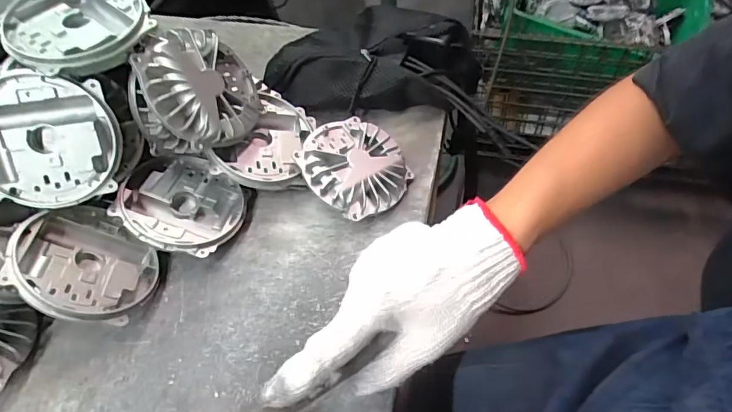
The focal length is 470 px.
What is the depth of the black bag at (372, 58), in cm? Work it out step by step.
Edges: (264, 69), (479, 63)
Actual size ≈ 26.6 cm
Size in pixels = √((479 - 264)² + (69 - 63)²) = 215 px
Distance from the camera = focal length · actual size / size in pixels = 470 · 26.6 / 215 = 58.1 cm
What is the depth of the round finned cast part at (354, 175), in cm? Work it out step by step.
Edges: (316, 127), (394, 206)
Actual size ≈ 11.4 cm
Size in pixels = √((394 - 316)² + (206 - 127)²) = 111 px
Distance from the camera = focal length · actual size / size in pixels = 470 · 11.4 / 111 = 48.3 cm
